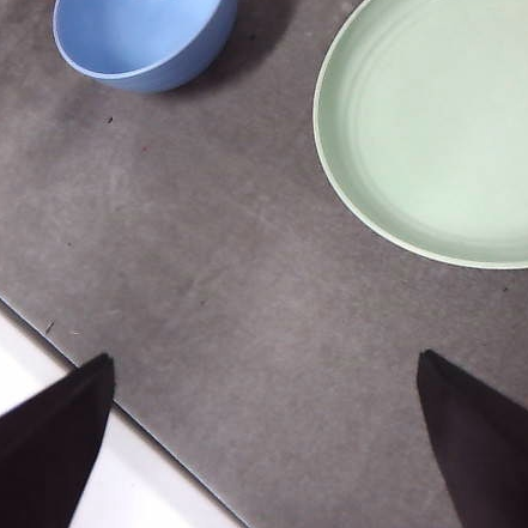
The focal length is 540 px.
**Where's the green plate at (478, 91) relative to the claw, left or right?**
Right.

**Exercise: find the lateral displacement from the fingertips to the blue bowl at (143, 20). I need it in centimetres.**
Left by 9.4 centimetres.

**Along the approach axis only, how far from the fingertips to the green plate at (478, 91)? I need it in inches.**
8.6 inches.

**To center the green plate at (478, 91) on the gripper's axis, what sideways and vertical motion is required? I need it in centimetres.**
Right by 12.2 centimetres; up by 3.9 centimetres.

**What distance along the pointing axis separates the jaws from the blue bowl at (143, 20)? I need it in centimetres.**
34.6 centimetres.

